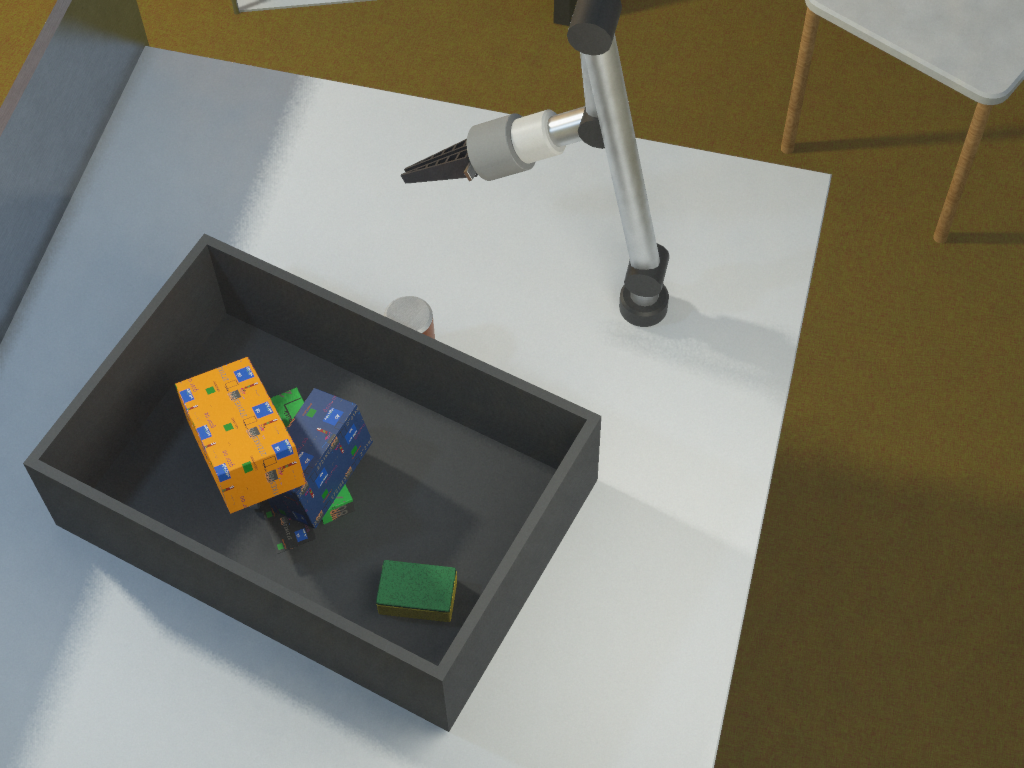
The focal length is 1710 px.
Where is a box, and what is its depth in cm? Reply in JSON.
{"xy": [323, 455], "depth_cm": 216.6}
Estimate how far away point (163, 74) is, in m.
2.67
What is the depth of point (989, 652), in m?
3.06
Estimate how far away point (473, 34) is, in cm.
384.2
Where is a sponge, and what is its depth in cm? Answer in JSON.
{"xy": [416, 591], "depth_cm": 216.0}
